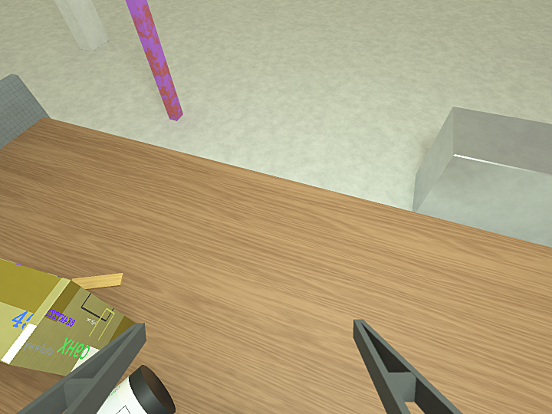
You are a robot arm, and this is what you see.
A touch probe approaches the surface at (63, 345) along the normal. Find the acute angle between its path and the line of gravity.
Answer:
~90°
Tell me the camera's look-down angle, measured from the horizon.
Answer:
~53°
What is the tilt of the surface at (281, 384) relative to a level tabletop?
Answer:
~0°
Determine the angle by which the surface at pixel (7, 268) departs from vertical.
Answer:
~90°
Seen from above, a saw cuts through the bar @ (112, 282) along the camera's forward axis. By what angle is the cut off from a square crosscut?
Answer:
~7°
